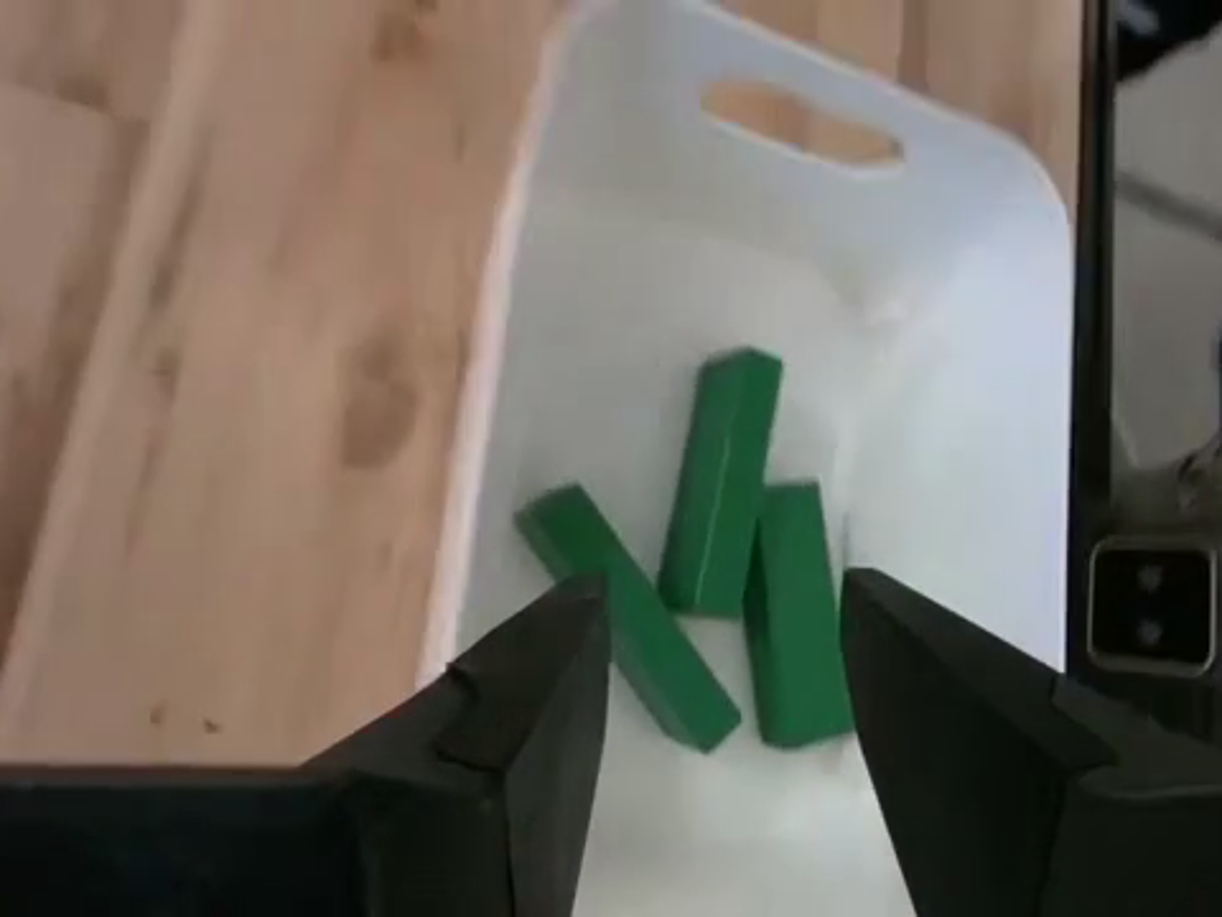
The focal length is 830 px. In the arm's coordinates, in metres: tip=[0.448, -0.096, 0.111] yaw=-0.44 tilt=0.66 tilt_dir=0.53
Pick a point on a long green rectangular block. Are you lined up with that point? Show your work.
Long green rectangular block: pixel (793, 615)
Spot straight below the gripper: (522, 615)
Offset right in the image ≈ 0.072 m
Offset up in the image ≈ 0.000 m
Image right, in the arm's axes = (cos(yaw), sin(yaw)) = (cos(-0.44), sin(-0.44)) = (0.905, -0.426)
Image up, in the arm's axes = (-sin(yaw), cos(yaw)) = (0.426, 0.905)
Move = offset right × image right + offset up × image up = 0.072 × (0.905, -0.426) + 0.000 × (0.426, 0.905) = (0.065, -0.031) m
Target = tip + move = (0.448, -0.096) + (0.065, -0.031) = (0.513, -0.127) m
Distance to move = √(0.065² + (-0.031)²) = 0.072 m
Lined up (within 0.02 m)? 0.072 ≥ 0.02, so no
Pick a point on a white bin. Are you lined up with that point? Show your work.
White bin: pixel (701, 243)
Spot straight below the gripper: (522, 615)
Offset right in the image ≈ 0.051 m
Offset up in the image ≈ 0.112 m
Image right, in the arm's axes = (cos(yaw), sin(yaw)) = (cos(-0.44), sin(-0.44)) = (0.905, -0.426)
Image up, in the arm's axes = (-sin(yaw), cos(yaw)) = (0.426, 0.905)
Move = offset right × image right + offset up × image up = 0.051 × (0.905, -0.426) + 0.112 × (0.426, 0.905) = (0.094, 0.080) m
Target = tip + move = (0.448, -0.096) + (0.094, 0.080) = (0.542, -0.016) m
Distance to move = √(0.094² + 0.080²) = 0.123 m
Lined up (within 0.02 m)? 0.123 ≥ 0.02, so no
